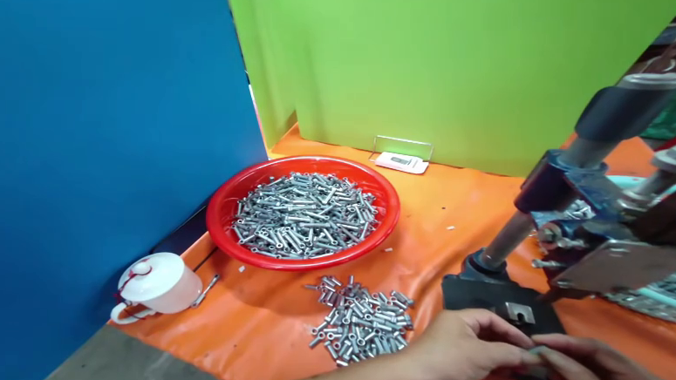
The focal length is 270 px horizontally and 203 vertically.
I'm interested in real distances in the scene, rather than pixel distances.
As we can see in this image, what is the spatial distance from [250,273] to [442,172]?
52.4 centimetres

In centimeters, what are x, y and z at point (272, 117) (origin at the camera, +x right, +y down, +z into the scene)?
(-18.9, -27.7, 74.5)

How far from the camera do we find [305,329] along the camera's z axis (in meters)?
0.405

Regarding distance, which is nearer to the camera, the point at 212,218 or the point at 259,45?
the point at 212,218

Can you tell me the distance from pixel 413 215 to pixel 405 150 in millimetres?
249

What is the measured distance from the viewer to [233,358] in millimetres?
375

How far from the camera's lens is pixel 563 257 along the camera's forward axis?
0.858 feet

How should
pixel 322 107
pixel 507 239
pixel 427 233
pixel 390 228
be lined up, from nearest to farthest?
pixel 507 239 < pixel 390 228 < pixel 427 233 < pixel 322 107

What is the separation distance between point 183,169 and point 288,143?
42.7 cm

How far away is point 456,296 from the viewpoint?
42.9 cm

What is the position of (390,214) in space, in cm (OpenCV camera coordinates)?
(8.3, 5.1, 46.9)

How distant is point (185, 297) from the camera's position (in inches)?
16.34

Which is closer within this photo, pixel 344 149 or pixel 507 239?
pixel 507 239

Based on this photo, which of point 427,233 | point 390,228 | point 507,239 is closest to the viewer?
point 507,239

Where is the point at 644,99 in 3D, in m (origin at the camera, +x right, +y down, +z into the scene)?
(0.216, -0.087, 0.219)

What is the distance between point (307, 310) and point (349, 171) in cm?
37.2

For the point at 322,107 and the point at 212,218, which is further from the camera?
the point at 322,107

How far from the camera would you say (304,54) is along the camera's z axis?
579mm

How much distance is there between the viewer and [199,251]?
0.510 m

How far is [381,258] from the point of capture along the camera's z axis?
50.9 centimetres

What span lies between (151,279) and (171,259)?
0.136ft

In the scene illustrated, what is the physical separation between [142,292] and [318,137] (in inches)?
24.61

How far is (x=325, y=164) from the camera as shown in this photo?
66.3 centimetres
